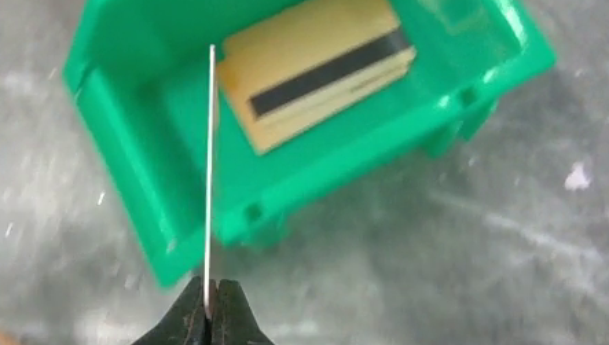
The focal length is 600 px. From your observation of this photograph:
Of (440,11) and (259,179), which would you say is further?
(259,179)

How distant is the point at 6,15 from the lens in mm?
330

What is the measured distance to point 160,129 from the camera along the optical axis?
0.302 meters

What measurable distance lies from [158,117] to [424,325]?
6.59 inches

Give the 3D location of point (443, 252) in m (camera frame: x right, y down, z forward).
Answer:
(0.065, 0.039, 0.293)

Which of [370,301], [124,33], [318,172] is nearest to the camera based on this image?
[318,172]

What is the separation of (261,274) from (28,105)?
160mm

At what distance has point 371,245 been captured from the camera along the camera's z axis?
295 mm

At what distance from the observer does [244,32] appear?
31.4 centimetres

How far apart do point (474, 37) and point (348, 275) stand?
12.1 centimetres

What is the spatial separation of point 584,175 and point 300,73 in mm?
144

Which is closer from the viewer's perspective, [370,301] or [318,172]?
[318,172]

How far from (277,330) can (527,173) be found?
0.142 m

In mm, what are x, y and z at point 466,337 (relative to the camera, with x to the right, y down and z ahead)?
(75, 78, 284)

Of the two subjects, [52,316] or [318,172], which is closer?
[318,172]

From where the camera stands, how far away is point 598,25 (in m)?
0.313

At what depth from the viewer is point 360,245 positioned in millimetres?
295

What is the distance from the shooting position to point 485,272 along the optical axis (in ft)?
0.951

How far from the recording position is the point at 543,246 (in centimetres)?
29.2

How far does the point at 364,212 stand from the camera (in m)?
0.298

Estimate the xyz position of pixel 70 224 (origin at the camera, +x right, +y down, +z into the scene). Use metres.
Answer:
(-0.124, 0.027, 0.303)

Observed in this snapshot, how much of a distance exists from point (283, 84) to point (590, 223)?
160 millimetres

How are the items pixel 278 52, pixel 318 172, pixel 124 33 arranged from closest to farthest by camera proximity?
pixel 318 172 < pixel 124 33 < pixel 278 52
